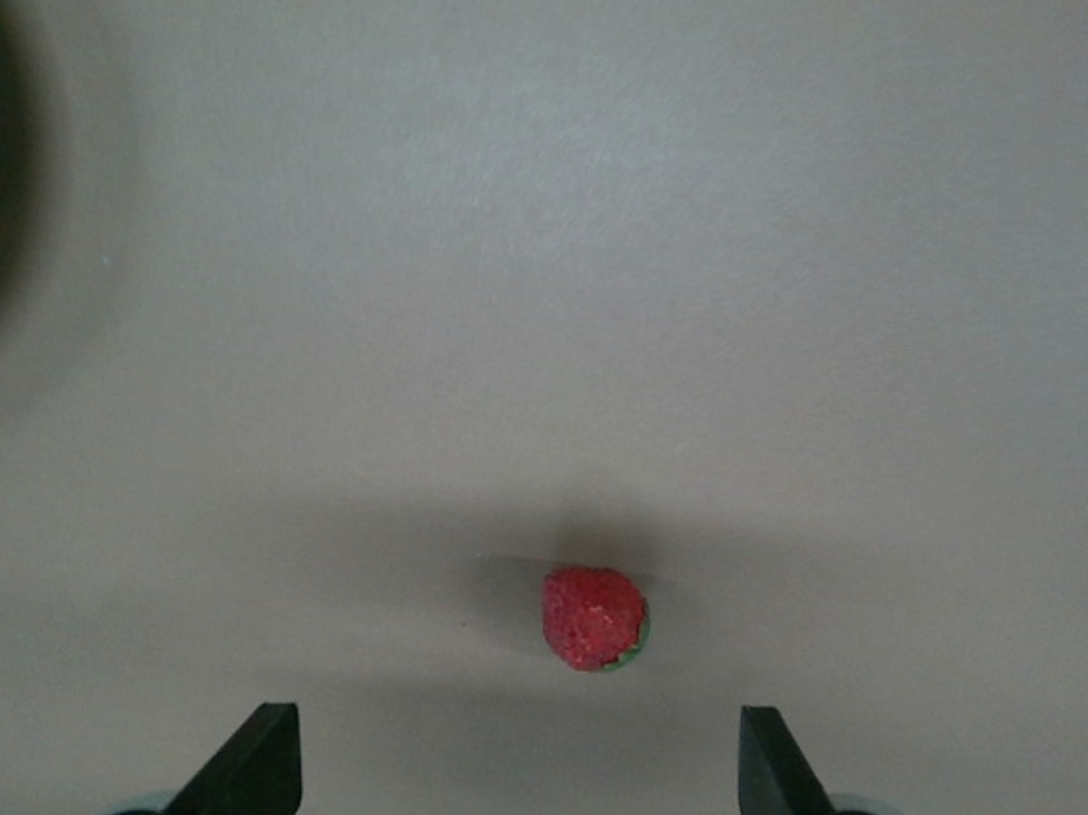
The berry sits eight inches from the camera.
